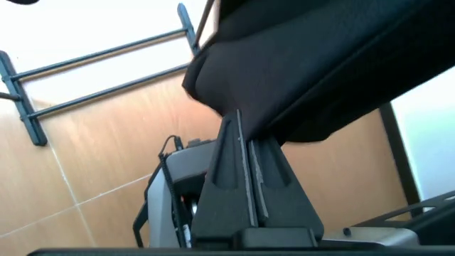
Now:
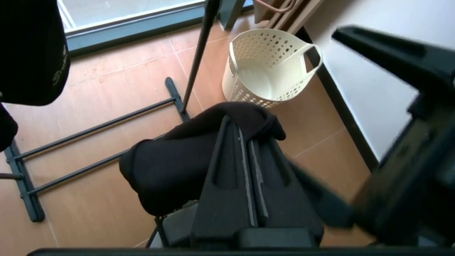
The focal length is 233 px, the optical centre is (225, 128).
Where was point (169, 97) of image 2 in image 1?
[181, 26]
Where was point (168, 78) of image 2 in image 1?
[180, 4]
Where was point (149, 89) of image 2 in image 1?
[159, 15]
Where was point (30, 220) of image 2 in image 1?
[32, 143]
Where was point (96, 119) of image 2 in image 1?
[98, 43]
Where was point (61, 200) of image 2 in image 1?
[63, 127]
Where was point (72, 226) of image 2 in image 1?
[75, 154]
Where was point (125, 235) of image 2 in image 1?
[128, 168]
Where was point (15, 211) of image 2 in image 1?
[16, 132]
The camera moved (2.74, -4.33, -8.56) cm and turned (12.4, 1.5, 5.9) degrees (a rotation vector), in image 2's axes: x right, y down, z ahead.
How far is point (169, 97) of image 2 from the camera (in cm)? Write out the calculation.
Same point in image 1: (181, 26)
Lens distortion: small
Without the rotation = (181, 26) rotated by (-12.4, -1.5, -5.9) degrees = (171, 86)
Disparity in y = 86 - 97 = -11 px
Pixels from centre = 86 - 128 = -42 px
Depth = (focal length * move down - pixels from centre * move ahead) / disparity = (233 * (-4.33) - (-42) * (-8.56)) / (-11) = (-1008.89 - 359.52) / (-11) = -1368.41 / (-11) = 124.4 cm
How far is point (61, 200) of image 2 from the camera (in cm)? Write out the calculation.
Same point in image 1: (63, 127)
Lens distortion: small
Without the rotation = (63, 127) rotated by (-12.4, -1.5, -5.9) degrees = (52, 197)
Disparity in x = 52 - 61 = -9 px, too small to triangulate
Depth ~ 97.3 cm
